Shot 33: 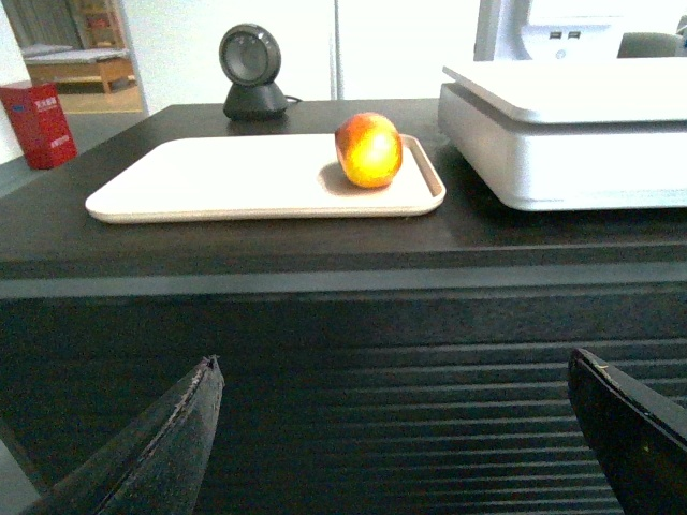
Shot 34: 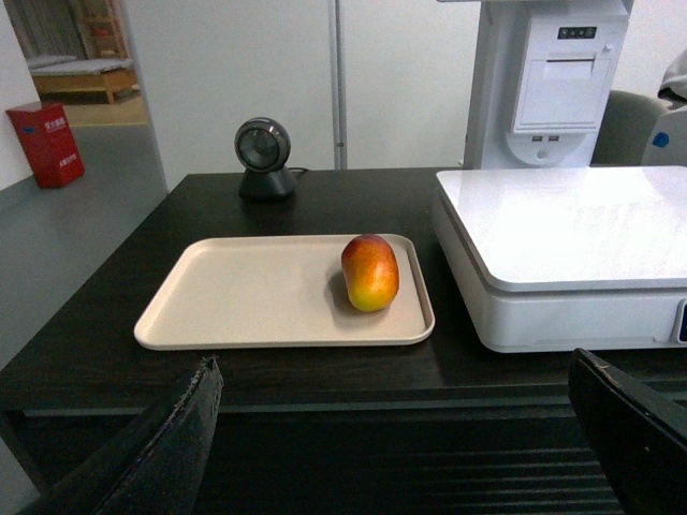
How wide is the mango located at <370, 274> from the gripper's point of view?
57 mm
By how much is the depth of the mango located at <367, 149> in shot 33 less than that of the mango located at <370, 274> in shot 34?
63 mm
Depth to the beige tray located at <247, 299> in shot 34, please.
485 mm
